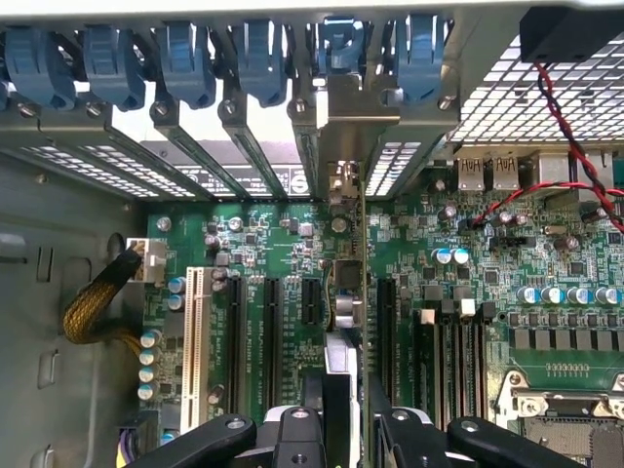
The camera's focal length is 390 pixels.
From the camera, how far is the motherboard seen at <574, 263>? Roughly is fine.
I'd say 8 in.
Which lies at the greater depth: the point at <165, 125> or the point at <76, 155>?
The more distant is the point at <76, 155>.
From where this photo was taken, how far away is the point at <130, 75>? Roughly is fine.
4 in, roughly.
Please verify whether the lens is less than 10 in from the point at <73, 374>. (yes/no)
Yes.
Give me the range from the camera to the point at <147, 233>. Roughly is fine.
9 in from the camera.
Work out how far the point at <96, 275> is from the camera's viewpoint. Roughly is fine.
The camera is 7 in from the point at <96, 275>.
Depth reading at the point at <121, 368>? Roughly is fine.
That's 8 in.
